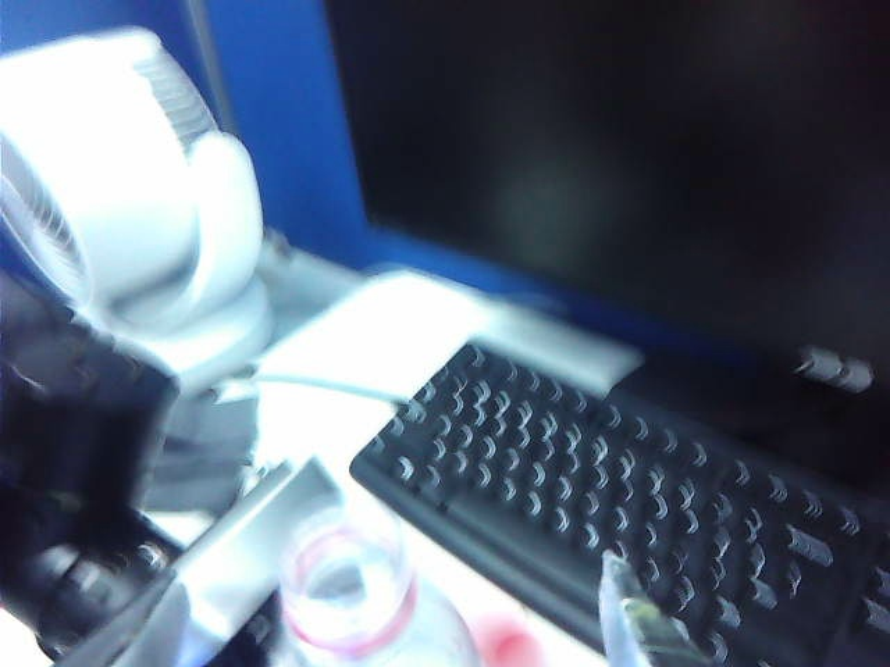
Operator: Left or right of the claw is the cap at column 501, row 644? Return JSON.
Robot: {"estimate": "right"}
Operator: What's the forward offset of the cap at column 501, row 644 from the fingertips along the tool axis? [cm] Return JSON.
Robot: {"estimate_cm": 14.6}
